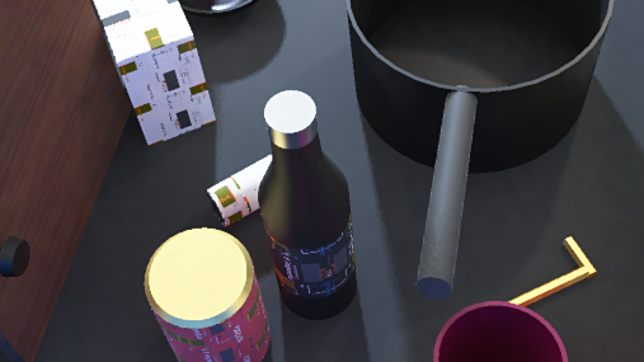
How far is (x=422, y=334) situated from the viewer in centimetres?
75.4

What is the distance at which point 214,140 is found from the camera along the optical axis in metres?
0.86

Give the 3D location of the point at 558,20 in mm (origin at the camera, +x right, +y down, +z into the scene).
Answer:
(204, -139, 887)

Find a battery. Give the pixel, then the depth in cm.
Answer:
(238,193), 79.0 cm

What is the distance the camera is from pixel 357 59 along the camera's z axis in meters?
0.79

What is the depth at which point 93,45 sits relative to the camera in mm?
774

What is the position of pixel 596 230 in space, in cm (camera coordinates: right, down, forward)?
(20.9, 3.8, 78.9)

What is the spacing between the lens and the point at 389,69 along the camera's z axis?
2.444 feet

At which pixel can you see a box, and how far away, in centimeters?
(155,56), 76.9 centimeters

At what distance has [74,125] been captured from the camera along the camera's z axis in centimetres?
76.3

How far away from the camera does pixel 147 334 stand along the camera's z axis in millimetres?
767

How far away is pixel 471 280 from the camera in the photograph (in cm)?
77.4
